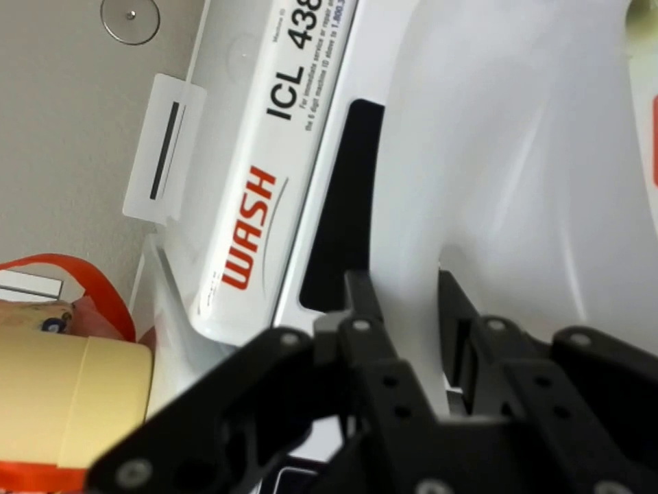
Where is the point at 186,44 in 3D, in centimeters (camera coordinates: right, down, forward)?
(-27.8, -39.3, 96.6)

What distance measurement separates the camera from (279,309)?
0.253m

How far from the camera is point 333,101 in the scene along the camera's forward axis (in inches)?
9.67

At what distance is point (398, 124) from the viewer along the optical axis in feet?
0.528

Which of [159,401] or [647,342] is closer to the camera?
[647,342]

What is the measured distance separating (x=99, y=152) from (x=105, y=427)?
0.732 metres

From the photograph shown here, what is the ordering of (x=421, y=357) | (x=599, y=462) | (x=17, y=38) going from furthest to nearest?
(x=17, y=38), (x=421, y=357), (x=599, y=462)

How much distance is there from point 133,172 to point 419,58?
0.910 metres

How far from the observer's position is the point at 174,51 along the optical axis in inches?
37.82

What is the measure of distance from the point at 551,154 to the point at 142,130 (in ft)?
3.016

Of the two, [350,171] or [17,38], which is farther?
[17,38]

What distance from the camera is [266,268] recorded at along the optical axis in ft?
0.819

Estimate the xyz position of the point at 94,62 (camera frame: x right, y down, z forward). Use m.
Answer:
(-0.436, -0.343, 0.917)

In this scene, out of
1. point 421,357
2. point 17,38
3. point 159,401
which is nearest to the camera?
point 421,357

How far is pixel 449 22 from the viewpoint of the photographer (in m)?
0.157

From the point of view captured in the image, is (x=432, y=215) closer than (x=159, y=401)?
Yes

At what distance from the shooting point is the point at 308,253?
0.829ft

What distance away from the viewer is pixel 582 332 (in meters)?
0.124

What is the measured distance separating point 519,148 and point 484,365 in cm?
8.8

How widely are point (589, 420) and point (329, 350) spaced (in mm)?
58

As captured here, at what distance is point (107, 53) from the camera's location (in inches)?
36.29

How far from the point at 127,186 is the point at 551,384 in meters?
0.990

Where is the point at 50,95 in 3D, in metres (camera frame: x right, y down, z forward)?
(-0.512, -0.278, 0.900)
